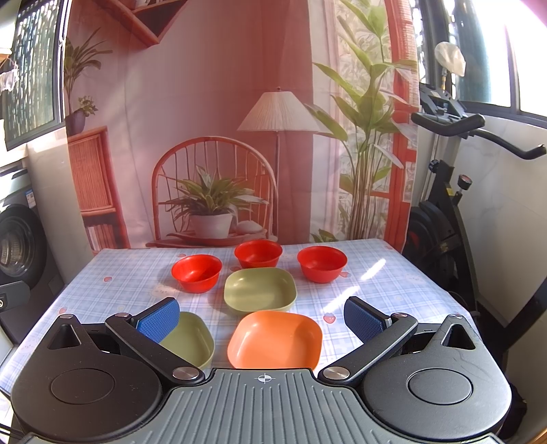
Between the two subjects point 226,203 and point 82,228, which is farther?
point 82,228

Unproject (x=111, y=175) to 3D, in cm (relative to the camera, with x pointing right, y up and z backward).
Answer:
(-54.1, 22.1, -76.7)

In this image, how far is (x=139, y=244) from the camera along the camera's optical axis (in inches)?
35.27

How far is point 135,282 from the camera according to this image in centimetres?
61.4

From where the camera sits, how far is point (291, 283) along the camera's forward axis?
558mm

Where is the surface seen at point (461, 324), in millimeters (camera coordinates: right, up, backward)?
(73, -32, -70)

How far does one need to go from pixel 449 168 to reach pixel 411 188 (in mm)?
179

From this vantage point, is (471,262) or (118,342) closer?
(118,342)

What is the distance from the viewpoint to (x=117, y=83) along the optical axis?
0.624m

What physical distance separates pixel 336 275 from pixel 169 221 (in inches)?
23.62

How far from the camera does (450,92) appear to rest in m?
0.957

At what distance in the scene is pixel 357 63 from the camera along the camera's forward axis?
0.636 metres

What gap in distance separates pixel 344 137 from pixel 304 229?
0.357 m

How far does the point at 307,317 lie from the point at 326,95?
649 millimetres

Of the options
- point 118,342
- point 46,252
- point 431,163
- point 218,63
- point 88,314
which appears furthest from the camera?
point 46,252

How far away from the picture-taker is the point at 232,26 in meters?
0.572

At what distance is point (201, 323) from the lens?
0.447 m

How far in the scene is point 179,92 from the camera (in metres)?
0.665

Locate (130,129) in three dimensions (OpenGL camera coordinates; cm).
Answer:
(-44.3, 35.8, -70.4)

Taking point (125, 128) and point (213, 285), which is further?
point (125, 128)

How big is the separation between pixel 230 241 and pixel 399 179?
2.153 feet

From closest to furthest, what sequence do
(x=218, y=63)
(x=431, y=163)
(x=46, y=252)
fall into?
(x=218, y=63), (x=431, y=163), (x=46, y=252)

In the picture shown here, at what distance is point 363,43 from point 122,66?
2.600 ft
